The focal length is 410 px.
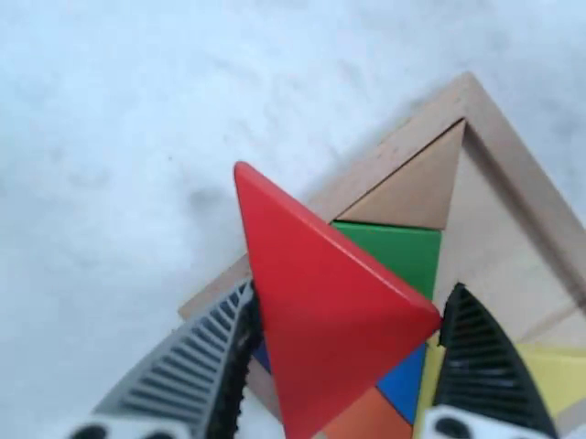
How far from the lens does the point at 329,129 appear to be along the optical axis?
0.14m

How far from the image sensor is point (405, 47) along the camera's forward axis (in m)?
0.14

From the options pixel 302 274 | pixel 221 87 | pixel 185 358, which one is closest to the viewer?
pixel 185 358

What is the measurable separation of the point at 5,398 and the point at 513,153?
21.2cm

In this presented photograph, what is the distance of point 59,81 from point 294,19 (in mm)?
84

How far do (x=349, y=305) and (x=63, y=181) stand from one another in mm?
111

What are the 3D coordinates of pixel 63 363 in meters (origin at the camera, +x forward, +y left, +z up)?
(0.162, 0.090, -0.055)

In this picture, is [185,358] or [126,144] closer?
[185,358]

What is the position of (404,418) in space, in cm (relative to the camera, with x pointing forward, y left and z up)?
(15.3, -4.1, -7.2)

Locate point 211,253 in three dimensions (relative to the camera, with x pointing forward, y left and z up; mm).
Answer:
(151, 30, -11)

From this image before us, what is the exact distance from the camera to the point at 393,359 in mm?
116

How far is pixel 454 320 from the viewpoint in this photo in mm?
104

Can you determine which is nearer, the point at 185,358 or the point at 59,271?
the point at 185,358

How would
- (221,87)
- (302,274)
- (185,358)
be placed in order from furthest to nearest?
1. (221,87)
2. (302,274)
3. (185,358)

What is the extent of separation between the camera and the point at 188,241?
0.15 m

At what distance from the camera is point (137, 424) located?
0.07m

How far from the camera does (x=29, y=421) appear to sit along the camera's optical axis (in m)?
0.17

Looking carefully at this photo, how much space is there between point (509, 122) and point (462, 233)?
4.0 cm

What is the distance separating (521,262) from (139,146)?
139 mm

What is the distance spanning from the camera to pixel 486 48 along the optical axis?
0.13m

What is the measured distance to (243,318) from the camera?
0.11 metres

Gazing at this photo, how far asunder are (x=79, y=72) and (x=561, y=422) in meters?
0.21

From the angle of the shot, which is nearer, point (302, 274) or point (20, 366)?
point (302, 274)
